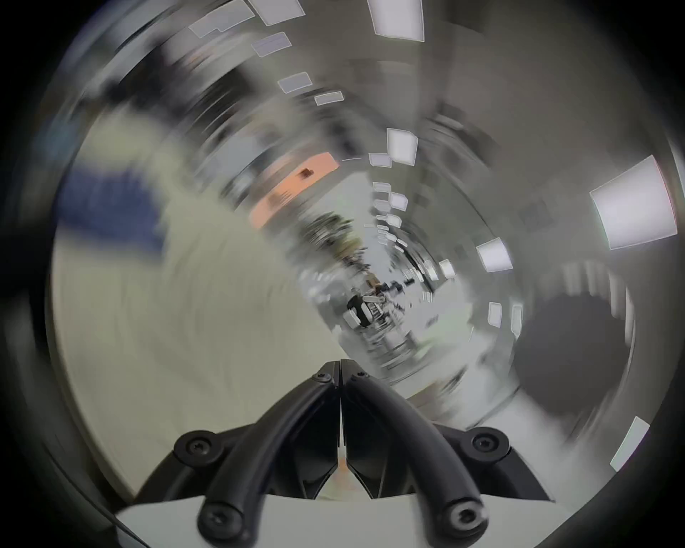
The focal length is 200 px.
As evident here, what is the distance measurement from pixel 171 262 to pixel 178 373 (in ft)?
0.885

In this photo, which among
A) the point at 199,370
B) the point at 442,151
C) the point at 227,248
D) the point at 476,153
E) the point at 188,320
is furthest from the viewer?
the point at 442,151

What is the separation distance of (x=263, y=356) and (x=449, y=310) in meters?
6.674

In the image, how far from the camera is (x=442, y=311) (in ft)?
19.759

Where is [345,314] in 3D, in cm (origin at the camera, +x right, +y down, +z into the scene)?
(4.5, 74.1, 369.5)

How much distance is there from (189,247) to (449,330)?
4.222 meters

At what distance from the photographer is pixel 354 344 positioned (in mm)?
3343

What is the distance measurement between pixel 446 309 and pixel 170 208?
22.685ft

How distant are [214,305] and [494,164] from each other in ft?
12.568

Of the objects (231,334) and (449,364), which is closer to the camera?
(231,334)

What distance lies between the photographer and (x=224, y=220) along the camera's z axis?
0.751 metres

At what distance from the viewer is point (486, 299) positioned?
5.668m

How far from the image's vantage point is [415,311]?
6.151 metres

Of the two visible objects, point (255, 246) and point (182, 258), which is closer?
point (182, 258)

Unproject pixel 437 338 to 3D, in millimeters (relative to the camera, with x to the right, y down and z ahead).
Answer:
(1869, 1264, 3578)

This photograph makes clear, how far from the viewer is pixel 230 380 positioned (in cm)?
37.1

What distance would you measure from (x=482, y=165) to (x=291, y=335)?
11.670 feet

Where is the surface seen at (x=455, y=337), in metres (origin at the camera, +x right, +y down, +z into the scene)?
(2.327, 1.312, 3.662)

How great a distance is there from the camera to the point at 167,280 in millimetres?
346

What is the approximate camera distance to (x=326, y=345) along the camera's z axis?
992 mm

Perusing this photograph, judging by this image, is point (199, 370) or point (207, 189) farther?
point (207, 189)

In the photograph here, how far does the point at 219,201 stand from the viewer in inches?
31.89

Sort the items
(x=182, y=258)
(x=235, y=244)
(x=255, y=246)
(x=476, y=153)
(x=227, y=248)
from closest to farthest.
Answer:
(x=182, y=258)
(x=227, y=248)
(x=235, y=244)
(x=255, y=246)
(x=476, y=153)
